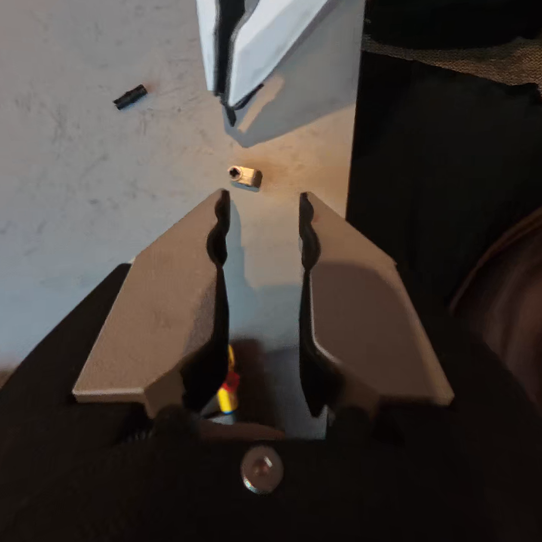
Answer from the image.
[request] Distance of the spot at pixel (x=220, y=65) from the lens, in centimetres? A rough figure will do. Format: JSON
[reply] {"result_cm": 12}
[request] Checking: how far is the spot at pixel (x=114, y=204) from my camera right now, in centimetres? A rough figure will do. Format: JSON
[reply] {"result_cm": 16}
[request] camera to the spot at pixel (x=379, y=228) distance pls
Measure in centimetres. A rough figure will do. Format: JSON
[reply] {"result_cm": 26}
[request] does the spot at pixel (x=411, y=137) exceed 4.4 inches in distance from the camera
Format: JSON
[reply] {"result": true}
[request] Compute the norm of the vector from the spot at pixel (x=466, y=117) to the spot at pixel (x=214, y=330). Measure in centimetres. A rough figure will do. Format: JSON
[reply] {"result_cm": 26}
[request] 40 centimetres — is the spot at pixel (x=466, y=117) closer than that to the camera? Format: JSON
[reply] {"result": true}
